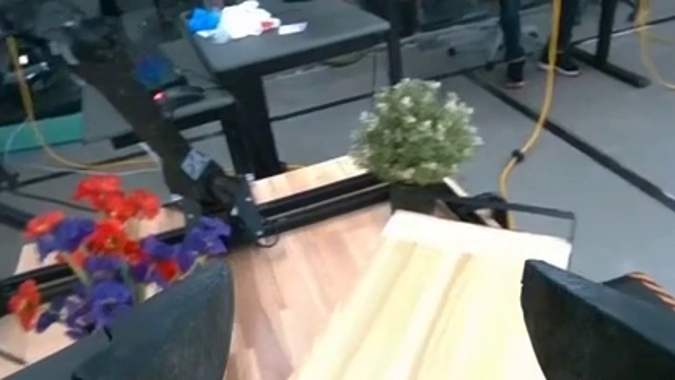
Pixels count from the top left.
So which is further, pixel (x=284, y=273) or pixel (x=574, y=0)?
[A] pixel (x=284, y=273) [B] pixel (x=574, y=0)

[B] pixel (x=574, y=0)

Compute the norm of the vector from pixel (x=300, y=305) to pixel (x=284, y=273).
[A] 3.6 cm [B] 1.7 cm [C] 7.5 cm

[C] 7.5 cm

What depth does the camera see pixel (x=251, y=369) at?
[A] 28.7 cm [B] 63.0 cm

[B] 63.0 cm

Pixel (x=251, y=369) to pixel (x=574, y=0), how far?
[A] 295.2 cm [B] 203.2 cm

[A] 295.2 cm

Does the gap between the lens and pixel (x=619, y=196) exceed 400 cm?
[A] Yes [B] No

[B] No

How far is pixel (x=619, y=196) to pixel (x=614, y=319)?
[A] 234.7 cm [B] 68.3 cm [C] 126.6 cm

[A] 234.7 cm

Compare the depth of pixel (x=300, y=305) and pixel (x=614, y=319). Which is farther?
[A] pixel (x=300, y=305) [B] pixel (x=614, y=319)

[A] pixel (x=300, y=305)

